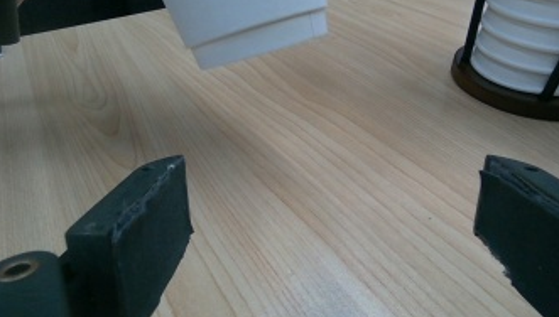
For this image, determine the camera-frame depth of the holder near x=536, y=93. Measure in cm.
22.4 cm
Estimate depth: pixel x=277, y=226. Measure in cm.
17.1 cm
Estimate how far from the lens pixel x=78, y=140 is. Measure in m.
0.229 m
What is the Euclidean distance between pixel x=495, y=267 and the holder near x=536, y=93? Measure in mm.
137 mm
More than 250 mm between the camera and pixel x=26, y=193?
No
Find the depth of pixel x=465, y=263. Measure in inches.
5.9 in
